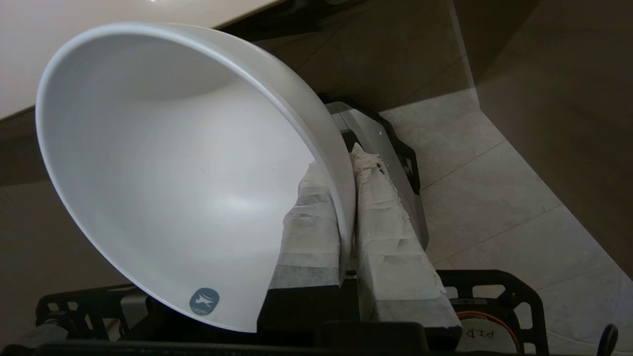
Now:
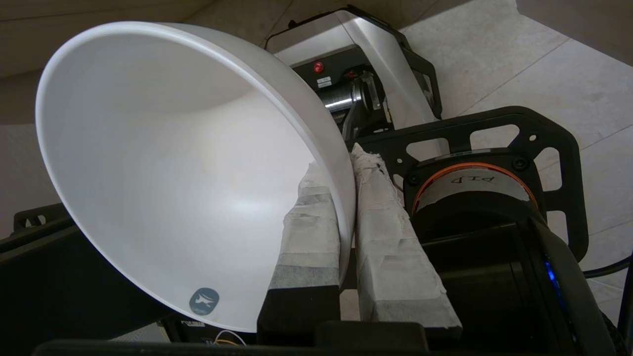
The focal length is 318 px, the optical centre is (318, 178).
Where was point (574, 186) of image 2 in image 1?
[540, 327]
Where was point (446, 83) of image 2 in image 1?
[421, 157]
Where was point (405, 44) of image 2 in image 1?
[390, 131]
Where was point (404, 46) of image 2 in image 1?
[390, 133]
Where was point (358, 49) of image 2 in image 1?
[351, 133]
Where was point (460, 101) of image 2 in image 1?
[433, 172]
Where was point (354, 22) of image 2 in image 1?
[349, 112]
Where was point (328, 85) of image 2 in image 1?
hidden
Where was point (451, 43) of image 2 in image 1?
[426, 126]
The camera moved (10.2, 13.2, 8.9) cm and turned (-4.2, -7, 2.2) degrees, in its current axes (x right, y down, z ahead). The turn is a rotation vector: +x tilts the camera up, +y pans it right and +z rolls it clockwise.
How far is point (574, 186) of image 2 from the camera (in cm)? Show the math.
Same point in image 1: (540, 327)
Lens distortion: small
Corrected for the turn = (540, 327) rotated by (4.2, 7, -2.2) degrees = (601, 303)
Parallax in y = 303 - 186 = 117 px
Pixels from centre = 303 - 178 = 125 px
Depth = (focal length * move down - pixels from centre * move ahead) / parallax = (318 * 13.2 - 125 * 8.9) / 117 = (4197.6 - 1112.5) / 117 = 3085.1 / 117 = 26.4 cm
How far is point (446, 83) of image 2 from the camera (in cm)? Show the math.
Same point in image 1: (421, 157)
Lens distortion: small
Corrected for the turn = (421, 157) rotated by (4.2, 7, -2.2) degrees = (466, 127)
Parallax in y = 127 - 83 = 44 px
Pixels from centre = 127 - 178 = -51 px
Depth = (focal length * move down - pixels from centre * move ahead) / parallax = (318 * 13.2 - (-51) * 8.9) / 44 = (4197.6 - (-453.9)) / 44 = 4651.5 / 44 = 105.7 cm
